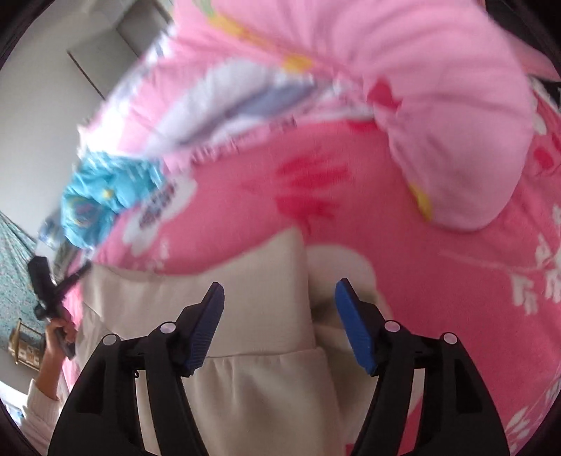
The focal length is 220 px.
Distance (the surface at 334,78, the surface at 180,105) = 22 cm
d(the surface at 211,99, the surface at 182,255) = 22 cm
depth of the surface at 334,78 = 22 cm
